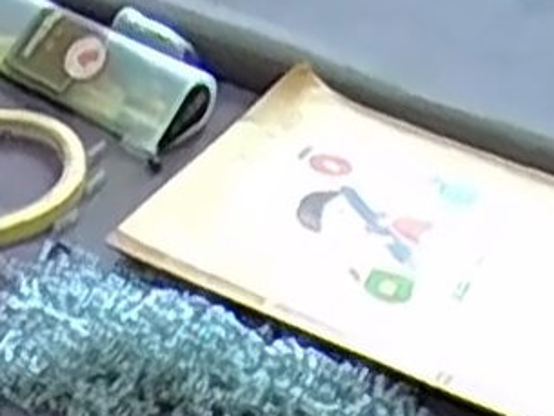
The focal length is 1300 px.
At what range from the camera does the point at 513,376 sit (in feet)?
1.50

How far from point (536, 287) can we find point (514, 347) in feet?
0.13

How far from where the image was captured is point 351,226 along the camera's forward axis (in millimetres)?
525

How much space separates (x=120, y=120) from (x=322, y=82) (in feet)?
0.31

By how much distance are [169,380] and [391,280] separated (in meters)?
0.10

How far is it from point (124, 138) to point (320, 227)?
4.64 inches

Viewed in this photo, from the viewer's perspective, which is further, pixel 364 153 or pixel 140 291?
pixel 364 153

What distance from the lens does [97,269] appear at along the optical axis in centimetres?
49.6

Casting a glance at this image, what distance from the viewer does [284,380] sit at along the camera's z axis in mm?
451

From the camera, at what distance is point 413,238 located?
0.52 m

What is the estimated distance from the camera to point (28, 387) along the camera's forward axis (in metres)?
0.45

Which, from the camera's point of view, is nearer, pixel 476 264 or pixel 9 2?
pixel 476 264

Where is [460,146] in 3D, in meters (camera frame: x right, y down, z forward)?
(0.080, -0.027, 0.569)

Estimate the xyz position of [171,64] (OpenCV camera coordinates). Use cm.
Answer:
(-4.9, -6.7, 60.3)

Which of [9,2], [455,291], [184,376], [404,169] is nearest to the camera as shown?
[184,376]

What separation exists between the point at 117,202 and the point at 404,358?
15.1cm

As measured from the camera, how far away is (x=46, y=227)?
1.740ft

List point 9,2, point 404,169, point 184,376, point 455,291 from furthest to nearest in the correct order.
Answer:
point 9,2, point 404,169, point 455,291, point 184,376

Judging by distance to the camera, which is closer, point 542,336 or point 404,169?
point 542,336

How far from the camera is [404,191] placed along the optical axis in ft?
1.79

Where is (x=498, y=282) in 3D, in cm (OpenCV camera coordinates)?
(8.5, 2.9, 50.2)

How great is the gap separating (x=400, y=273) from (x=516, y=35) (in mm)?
197

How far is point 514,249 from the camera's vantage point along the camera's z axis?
0.52 metres
